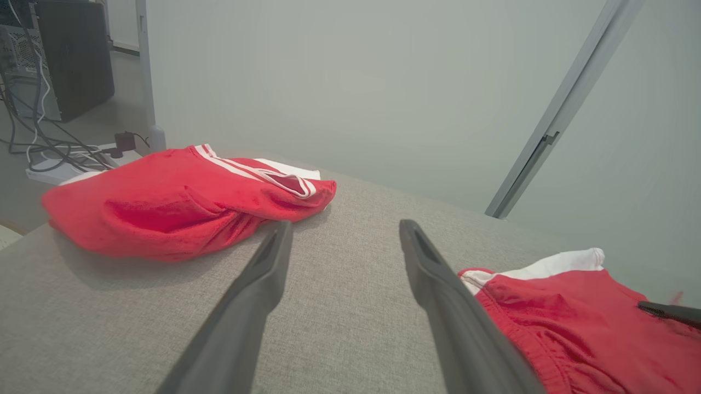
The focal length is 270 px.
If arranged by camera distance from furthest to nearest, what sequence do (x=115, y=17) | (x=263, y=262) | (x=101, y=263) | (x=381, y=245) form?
(x=115, y=17)
(x=381, y=245)
(x=101, y=263)
(x=263, y=262)

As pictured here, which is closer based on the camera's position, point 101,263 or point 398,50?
point 101,263

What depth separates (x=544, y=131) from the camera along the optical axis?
0.641 meters

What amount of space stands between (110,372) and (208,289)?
7.3cm

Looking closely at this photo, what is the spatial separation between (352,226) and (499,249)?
197mm

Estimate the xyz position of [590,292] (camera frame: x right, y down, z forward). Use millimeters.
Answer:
(264, 111, 289)

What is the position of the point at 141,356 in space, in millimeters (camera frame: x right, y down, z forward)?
(-128, 101, 162)

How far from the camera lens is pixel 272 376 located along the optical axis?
0.558ft

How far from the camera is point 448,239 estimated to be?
34.2 cm

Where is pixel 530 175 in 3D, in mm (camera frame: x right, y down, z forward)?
(469, -41, 696)

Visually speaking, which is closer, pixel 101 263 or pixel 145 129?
pixel 101 263

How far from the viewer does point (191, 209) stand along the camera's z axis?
201mm

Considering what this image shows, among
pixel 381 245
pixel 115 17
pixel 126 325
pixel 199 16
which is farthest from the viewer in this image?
pixel 115 17

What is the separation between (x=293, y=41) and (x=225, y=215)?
19.95 inches

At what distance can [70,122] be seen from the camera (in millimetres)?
1120

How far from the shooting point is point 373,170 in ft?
2.364

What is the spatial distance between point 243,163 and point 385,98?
433 mm

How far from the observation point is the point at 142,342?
0.169 m

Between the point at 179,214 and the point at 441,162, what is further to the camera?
the point at 441,162

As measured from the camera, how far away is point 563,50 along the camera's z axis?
55.2cm

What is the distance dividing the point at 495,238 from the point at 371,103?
1.340 feet

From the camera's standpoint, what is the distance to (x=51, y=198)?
0.197 m

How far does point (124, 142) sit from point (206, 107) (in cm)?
57.6
